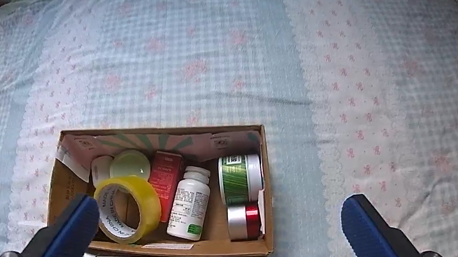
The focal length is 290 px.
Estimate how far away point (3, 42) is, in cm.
67.4
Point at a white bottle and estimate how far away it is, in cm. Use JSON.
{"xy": [189, 201], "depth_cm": 38.6}
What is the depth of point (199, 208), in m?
0.388
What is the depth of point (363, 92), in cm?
46.4
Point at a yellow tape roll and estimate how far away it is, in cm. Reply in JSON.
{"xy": [127, 208], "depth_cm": 43.6}
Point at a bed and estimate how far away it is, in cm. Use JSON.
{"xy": [381, 86], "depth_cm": 46.3}
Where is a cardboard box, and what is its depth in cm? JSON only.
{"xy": [180, 248], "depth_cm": 33.4}
